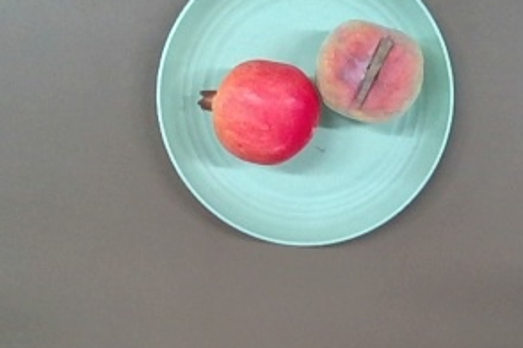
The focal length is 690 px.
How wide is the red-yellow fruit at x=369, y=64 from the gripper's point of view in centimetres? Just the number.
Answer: 7.4
